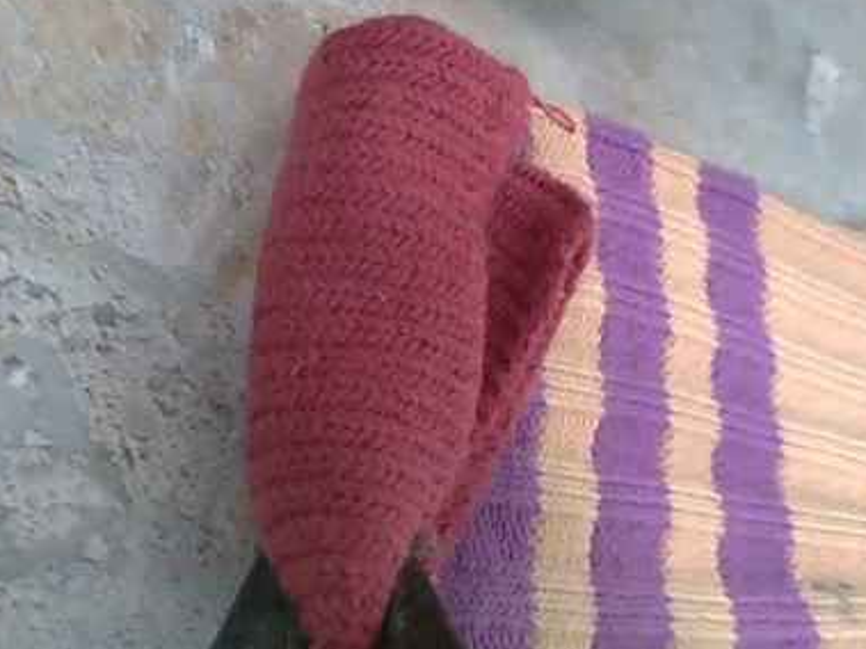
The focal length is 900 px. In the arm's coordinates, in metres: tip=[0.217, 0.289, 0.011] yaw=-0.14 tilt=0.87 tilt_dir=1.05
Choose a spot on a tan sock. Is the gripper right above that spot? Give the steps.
Tan sock: at (766, 474)
Going straight down, the gripper lands at: (307, 592)
Offset right in the image ≈ 0.067 m
Offset up in the image ≈ 0.016 m
Image right, in the arm's axes = (cos(yaw), sin(yaw)) = (cos(-0.14), sin(-0.14)) = (0.990, -0.140)
Image up, in the arm's axes = (-sin(yaw), cos(yaw)) = (0.140, 0.990)
Move = offset right × image right + offset up × image up = 0.067 × (0.990, -0.140) + 0.016 × (0.140, 0.990) = (0.069, 0.006) m
Goal = tip + move = (0.217, 0.289) + (0.069, 0.006) = (0.286, 0.295) m
Length of the move = √(0.069² + 0.006²) = 0.069 m
Lined up (within 0.02 m)? 0.069 ≥ 0.02, so no
